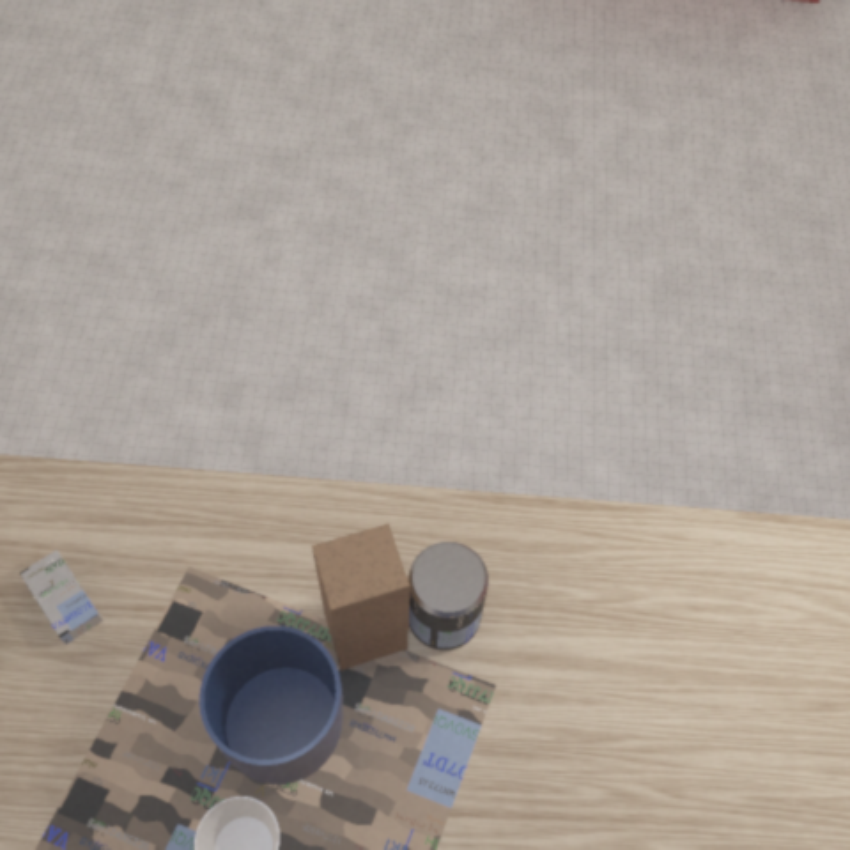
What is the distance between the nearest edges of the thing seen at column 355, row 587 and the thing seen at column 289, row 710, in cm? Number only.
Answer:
1.3
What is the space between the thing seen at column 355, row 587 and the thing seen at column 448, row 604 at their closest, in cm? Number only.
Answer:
0.8
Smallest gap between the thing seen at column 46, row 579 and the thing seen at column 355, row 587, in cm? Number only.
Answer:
21.4
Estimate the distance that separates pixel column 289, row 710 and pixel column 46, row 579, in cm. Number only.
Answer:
27.0
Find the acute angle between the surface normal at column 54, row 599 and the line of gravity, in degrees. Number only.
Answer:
0
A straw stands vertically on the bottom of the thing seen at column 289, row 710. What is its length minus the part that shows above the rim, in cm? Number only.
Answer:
10.6
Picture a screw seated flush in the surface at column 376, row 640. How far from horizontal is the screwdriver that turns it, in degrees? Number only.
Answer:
0
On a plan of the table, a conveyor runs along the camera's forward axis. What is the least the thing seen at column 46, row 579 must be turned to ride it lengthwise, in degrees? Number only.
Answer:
39
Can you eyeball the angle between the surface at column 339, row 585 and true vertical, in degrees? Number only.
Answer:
90
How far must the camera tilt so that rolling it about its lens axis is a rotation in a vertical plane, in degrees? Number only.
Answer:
61
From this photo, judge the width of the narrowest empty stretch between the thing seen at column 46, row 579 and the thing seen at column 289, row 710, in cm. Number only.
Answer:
14.9
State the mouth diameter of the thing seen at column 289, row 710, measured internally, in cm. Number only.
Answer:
11.1
